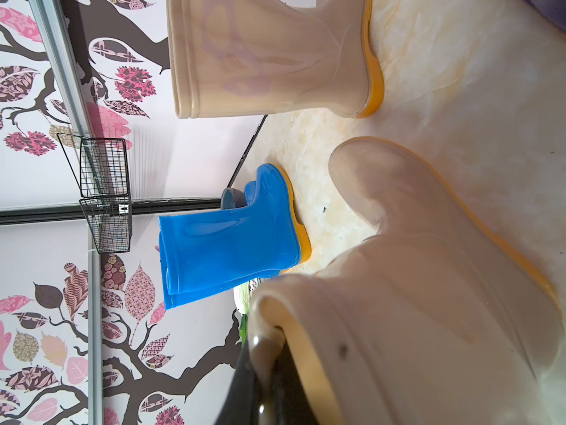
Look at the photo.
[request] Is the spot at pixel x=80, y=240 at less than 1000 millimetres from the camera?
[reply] Yes
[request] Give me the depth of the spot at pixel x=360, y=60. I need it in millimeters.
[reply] Approximately 310 millimetres.
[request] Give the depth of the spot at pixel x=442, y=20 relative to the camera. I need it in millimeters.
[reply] 270 millimetres from the camera.
